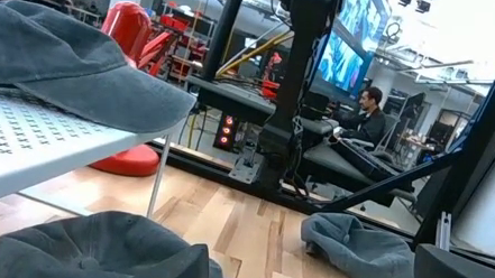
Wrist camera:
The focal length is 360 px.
> To nudge the grey hat located at x=19, y=45 with the gripper, which way should the gripper head, left or right, from the camera's view?
left
> To get the grey hat located at x=19, y=45 farther from the gripper, should someone slide it right or left in the camera image?
left
